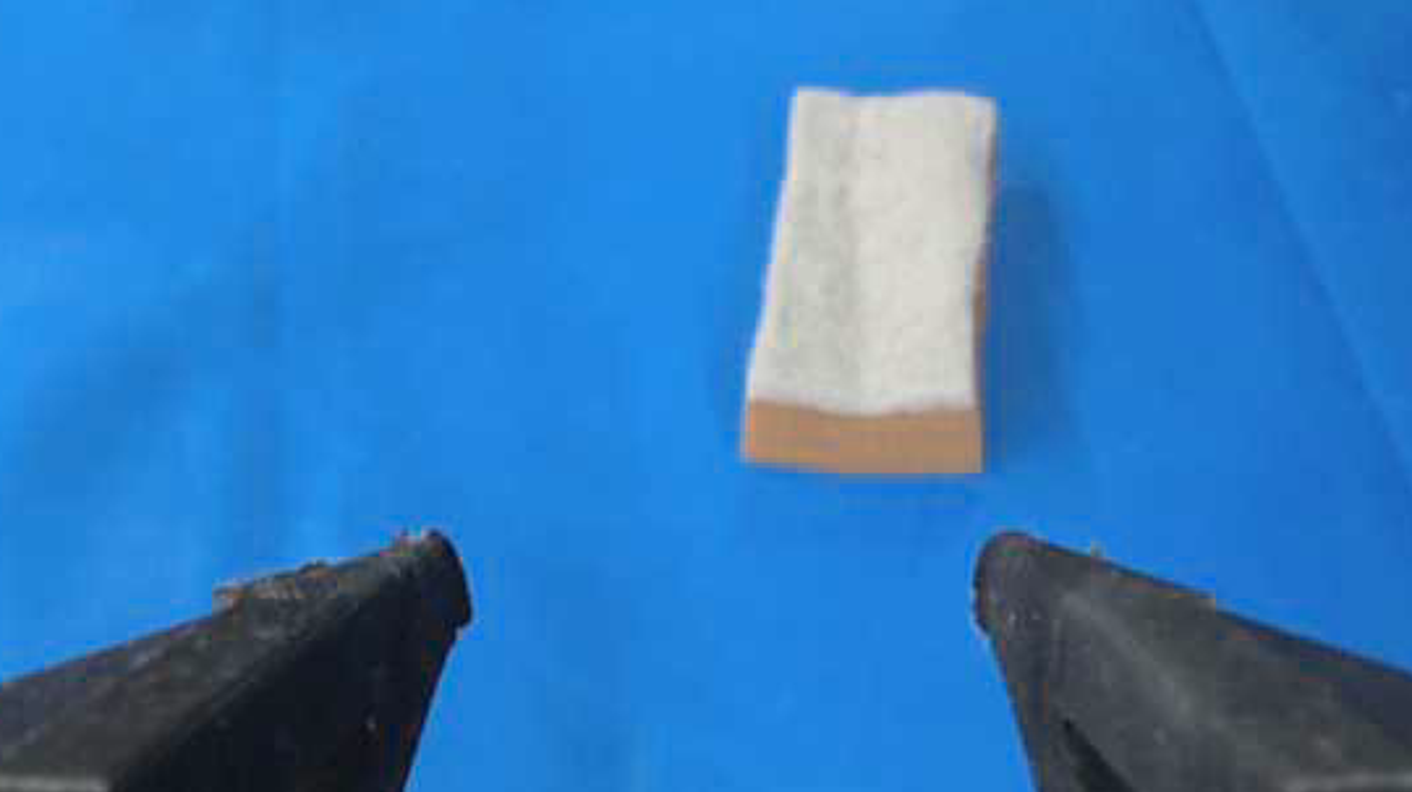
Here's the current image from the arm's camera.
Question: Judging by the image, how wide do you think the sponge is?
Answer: 5.3 centimeters.

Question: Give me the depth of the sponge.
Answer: 42.1 centimeters.

